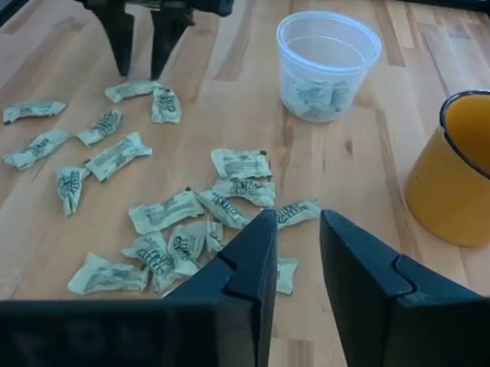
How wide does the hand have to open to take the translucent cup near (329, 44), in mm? Close to 88 mm.
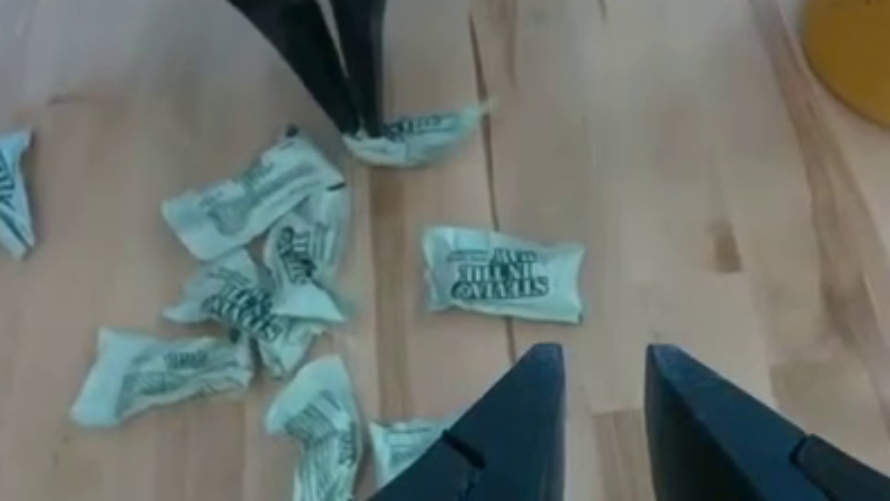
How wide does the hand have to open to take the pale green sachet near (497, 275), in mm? Close to 27 mm.
